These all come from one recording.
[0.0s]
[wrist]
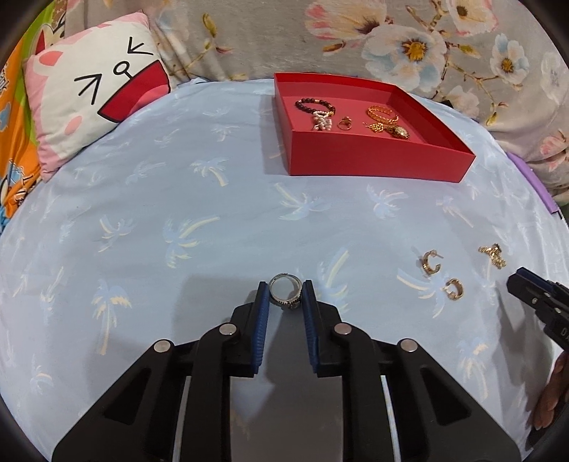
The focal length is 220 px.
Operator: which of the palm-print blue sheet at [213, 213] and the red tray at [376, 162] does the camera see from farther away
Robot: The red tray.
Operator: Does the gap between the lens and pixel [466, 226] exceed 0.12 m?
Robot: Yes.
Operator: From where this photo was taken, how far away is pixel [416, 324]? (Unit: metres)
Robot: 0.115 m.
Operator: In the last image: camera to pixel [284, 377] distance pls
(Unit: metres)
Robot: 0.097 m.
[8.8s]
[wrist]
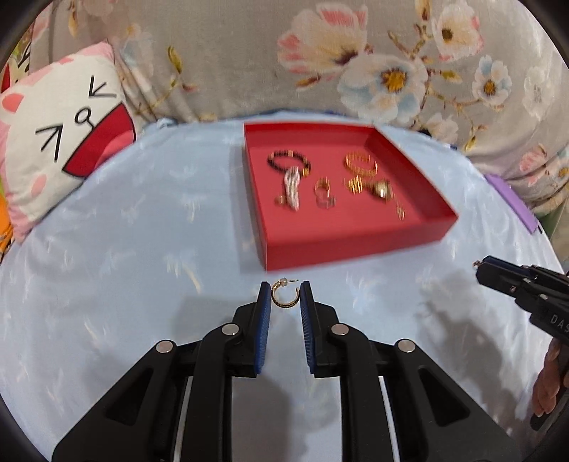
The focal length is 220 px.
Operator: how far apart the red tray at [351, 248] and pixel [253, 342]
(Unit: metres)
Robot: 0.145 m.
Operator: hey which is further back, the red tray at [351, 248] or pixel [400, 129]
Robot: Pixel [400, 129].
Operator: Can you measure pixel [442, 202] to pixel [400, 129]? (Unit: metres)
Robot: 0.328 m.
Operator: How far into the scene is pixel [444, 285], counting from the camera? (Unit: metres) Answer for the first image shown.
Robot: 0.132 m.
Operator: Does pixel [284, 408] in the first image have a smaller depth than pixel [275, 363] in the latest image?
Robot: Yes.
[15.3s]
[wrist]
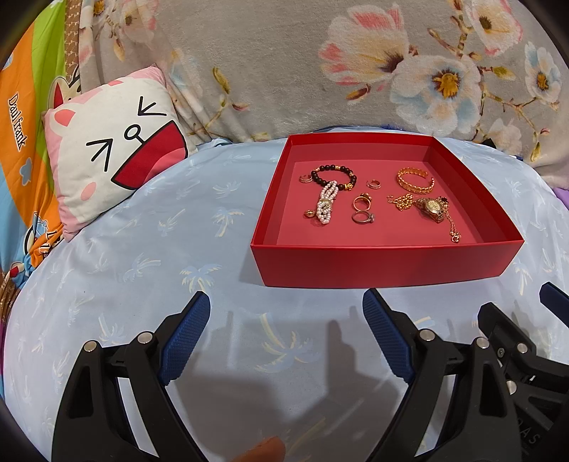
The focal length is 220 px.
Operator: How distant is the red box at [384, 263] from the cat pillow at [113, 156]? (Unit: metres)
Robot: 0.465 m.
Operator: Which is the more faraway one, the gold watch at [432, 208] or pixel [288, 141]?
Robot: Pixel [288, 141].
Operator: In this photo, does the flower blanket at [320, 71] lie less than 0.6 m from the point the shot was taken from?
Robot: Yes.
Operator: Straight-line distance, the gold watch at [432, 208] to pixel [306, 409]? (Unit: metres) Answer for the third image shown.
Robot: 0.226 m.
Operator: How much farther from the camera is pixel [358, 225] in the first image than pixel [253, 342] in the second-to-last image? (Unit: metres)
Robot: 0.093 m.
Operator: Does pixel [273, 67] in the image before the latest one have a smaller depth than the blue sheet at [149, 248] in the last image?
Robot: No.
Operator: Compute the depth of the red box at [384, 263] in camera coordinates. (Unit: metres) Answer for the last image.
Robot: 0.140 m.
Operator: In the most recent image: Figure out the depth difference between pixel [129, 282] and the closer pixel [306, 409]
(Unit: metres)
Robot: 0.093 m.
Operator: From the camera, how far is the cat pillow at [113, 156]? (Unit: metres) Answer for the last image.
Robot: 0.310 m.
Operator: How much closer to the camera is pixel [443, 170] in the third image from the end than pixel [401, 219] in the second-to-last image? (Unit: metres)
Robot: 0.061 m.
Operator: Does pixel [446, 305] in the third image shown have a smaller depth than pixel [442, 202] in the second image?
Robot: Yes.
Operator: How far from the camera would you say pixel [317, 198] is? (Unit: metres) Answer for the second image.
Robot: 0.276 m.
